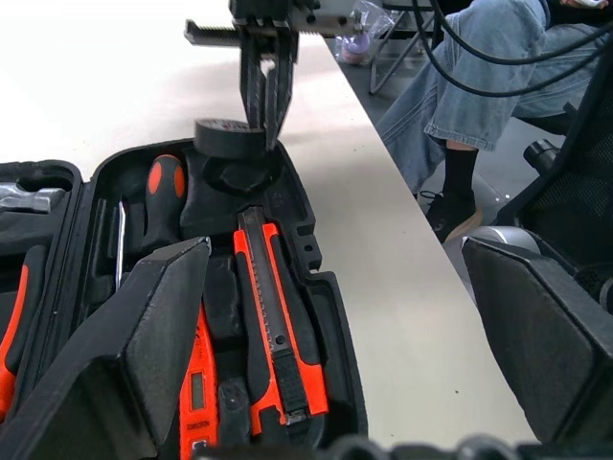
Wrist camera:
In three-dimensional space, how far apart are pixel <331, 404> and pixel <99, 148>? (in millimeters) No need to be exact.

269

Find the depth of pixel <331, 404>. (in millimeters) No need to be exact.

175

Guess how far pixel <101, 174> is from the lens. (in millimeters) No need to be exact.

262

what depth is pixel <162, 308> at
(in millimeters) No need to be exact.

70

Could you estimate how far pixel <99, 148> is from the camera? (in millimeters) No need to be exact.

309

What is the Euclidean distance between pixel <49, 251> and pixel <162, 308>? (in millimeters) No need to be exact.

195

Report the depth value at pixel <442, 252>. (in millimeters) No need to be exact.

252

